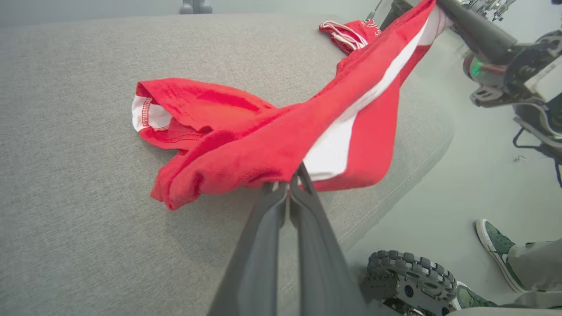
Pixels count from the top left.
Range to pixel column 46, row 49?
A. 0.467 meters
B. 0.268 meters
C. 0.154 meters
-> B
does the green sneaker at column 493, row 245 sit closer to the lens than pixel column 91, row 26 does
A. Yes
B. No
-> B
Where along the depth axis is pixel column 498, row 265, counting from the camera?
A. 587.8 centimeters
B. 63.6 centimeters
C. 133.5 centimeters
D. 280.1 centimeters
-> B
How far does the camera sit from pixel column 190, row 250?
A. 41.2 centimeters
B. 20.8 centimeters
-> B
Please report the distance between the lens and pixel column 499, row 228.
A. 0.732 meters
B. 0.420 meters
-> A
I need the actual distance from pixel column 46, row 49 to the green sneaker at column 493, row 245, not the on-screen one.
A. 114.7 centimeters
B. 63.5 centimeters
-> A
